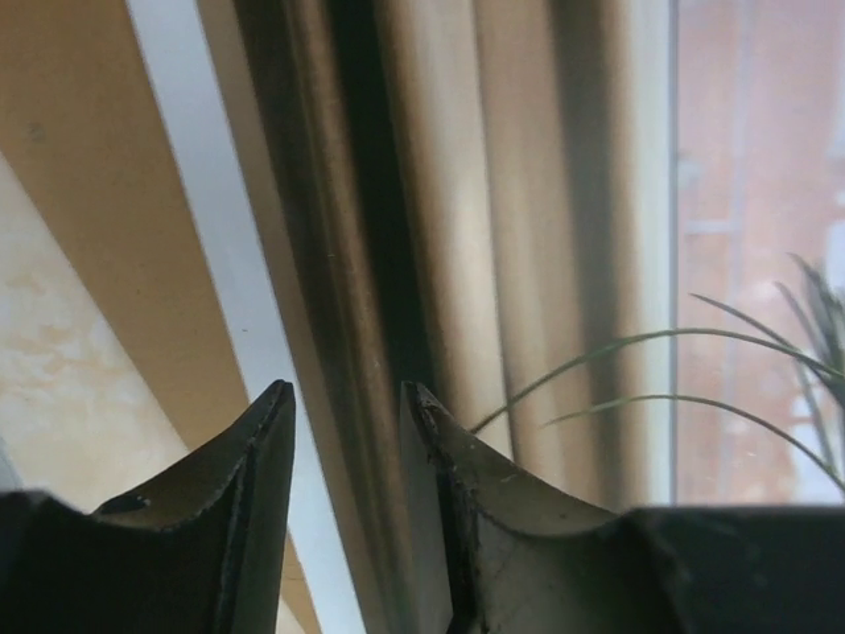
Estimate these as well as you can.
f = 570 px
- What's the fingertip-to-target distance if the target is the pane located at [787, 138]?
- 0.131m
